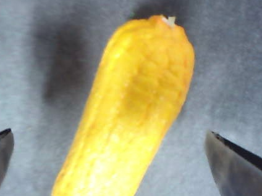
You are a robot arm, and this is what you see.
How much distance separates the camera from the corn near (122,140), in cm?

~11.5 cm

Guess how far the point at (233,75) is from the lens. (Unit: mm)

~147 mm

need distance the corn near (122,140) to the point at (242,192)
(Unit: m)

~0.049 m

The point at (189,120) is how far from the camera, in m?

~0.153 m

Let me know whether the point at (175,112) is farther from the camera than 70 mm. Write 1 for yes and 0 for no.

1

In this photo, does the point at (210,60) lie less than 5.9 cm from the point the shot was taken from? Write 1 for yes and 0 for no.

0

